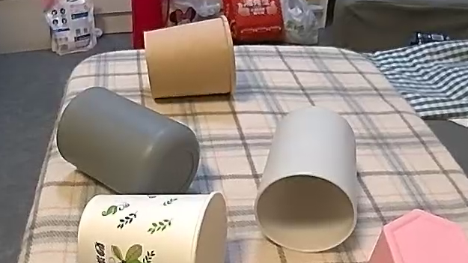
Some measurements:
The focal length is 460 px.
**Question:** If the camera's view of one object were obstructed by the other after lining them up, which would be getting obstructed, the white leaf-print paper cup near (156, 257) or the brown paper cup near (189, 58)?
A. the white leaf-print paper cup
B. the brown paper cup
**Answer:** B

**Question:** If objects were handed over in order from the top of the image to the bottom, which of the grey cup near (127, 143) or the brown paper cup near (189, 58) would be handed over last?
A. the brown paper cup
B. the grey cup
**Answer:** B

